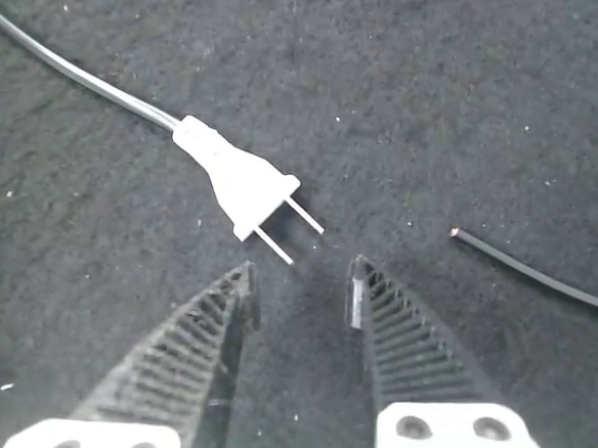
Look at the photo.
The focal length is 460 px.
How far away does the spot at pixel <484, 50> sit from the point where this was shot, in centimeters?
14.6 centimeters, roughly.
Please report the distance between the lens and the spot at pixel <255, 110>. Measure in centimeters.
14.6 centimeters.
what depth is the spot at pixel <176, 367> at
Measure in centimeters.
Around 9.2 centimeters.
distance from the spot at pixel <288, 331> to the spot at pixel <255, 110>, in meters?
About 0.070 meters.
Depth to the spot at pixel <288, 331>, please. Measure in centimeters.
Its depth is about 14.2 centimeters.
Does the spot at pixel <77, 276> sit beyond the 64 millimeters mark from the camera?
Yes.
